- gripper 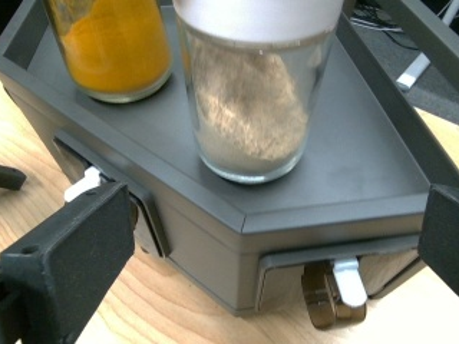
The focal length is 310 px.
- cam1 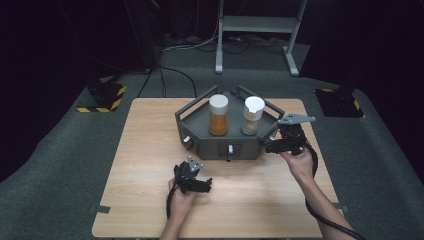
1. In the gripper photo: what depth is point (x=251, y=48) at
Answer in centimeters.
11.4 centimeters
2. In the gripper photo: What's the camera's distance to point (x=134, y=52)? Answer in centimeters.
20.1 centimeters
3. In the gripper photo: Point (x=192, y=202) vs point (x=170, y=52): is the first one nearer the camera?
Yes
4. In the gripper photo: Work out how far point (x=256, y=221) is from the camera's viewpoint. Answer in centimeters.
12.3 centimeters
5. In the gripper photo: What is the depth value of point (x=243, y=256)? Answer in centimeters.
13.4 centimeters
